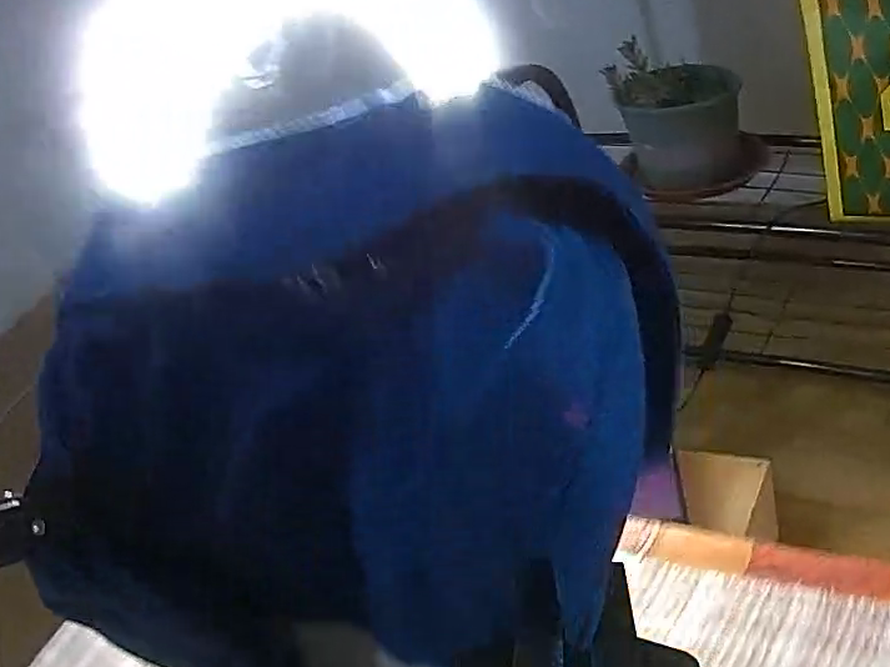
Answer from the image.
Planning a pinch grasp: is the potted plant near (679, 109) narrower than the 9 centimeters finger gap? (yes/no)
no
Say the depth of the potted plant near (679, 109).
about 83.5 centimeters
